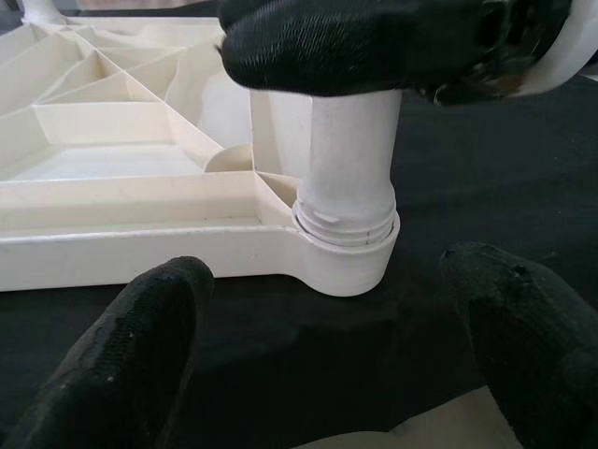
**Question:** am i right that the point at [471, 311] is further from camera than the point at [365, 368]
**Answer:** nope

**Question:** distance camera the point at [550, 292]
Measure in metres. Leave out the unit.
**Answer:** 0.068

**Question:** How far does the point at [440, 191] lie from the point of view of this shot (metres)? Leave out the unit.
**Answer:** 0.300

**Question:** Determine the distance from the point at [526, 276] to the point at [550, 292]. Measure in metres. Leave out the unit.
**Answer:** 0.005

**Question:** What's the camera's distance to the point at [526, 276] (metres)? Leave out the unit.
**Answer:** 0.072

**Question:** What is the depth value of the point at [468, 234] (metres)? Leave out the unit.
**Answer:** 0.261

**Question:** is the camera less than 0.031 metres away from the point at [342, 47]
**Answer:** nope

